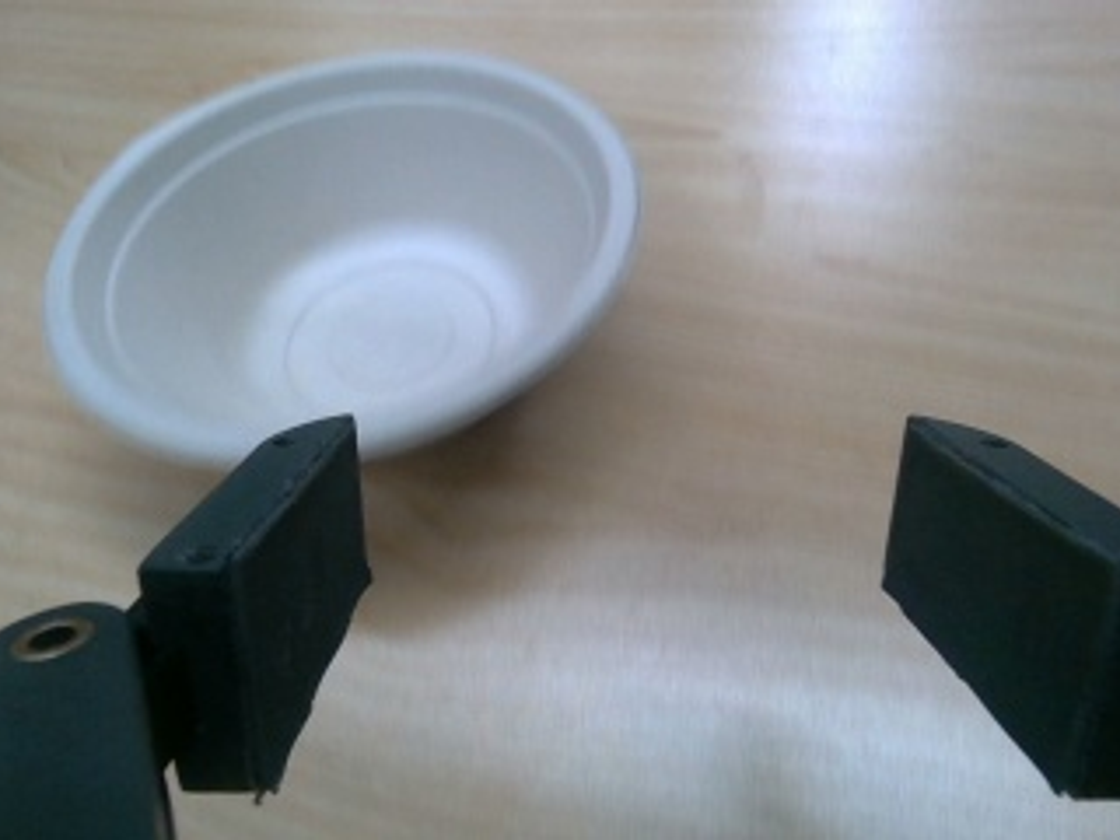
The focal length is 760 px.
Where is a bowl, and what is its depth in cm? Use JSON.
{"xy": [344, 250], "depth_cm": 21.8}
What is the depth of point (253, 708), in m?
0.068
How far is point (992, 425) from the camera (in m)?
0.178
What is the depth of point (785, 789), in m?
0.138
